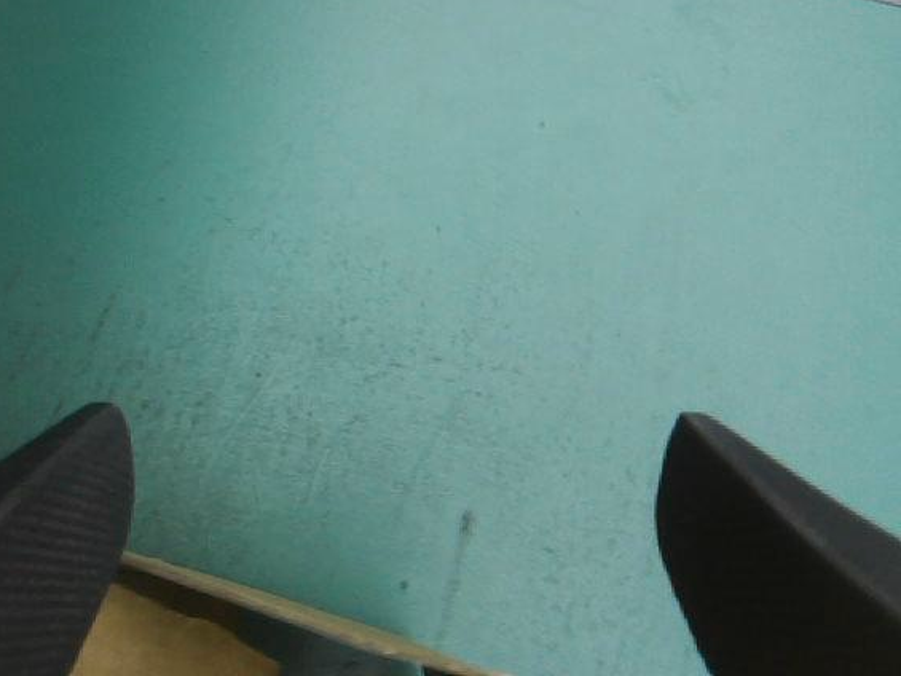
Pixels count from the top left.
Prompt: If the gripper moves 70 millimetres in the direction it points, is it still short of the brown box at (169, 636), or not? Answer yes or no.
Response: yes

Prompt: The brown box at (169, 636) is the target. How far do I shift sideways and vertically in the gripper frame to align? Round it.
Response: 9 centimetres left, 19 centimetres down

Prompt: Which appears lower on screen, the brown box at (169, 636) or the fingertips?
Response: the brown box at (169, 636)

